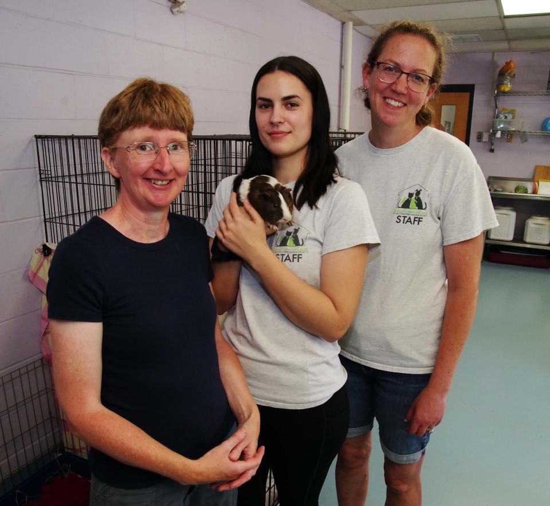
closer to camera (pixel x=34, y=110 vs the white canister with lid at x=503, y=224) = pixel x=34, y=110
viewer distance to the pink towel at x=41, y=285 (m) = 2.2
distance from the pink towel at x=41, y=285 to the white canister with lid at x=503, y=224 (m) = 3.4
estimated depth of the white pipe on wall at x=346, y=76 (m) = 4.2
